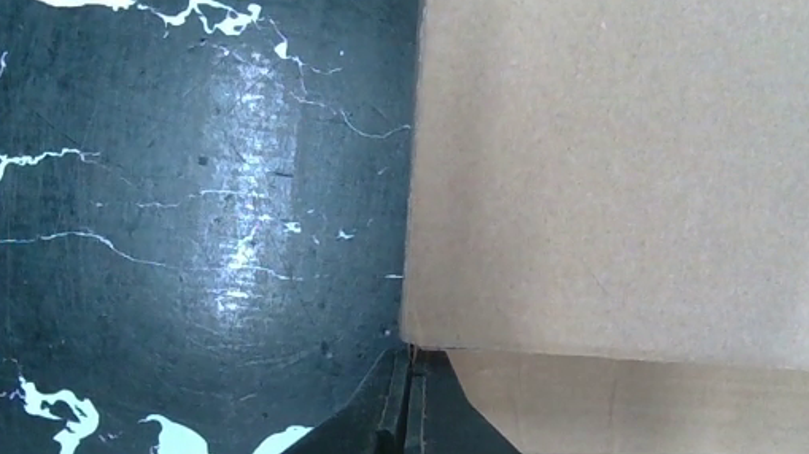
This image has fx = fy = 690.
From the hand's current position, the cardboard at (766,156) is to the right.
